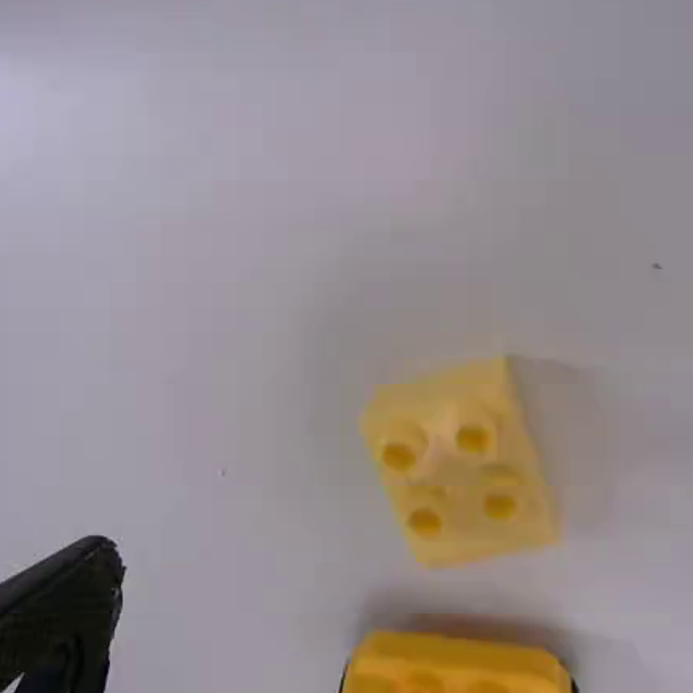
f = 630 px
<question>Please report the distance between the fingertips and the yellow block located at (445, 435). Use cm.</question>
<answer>4</answer>
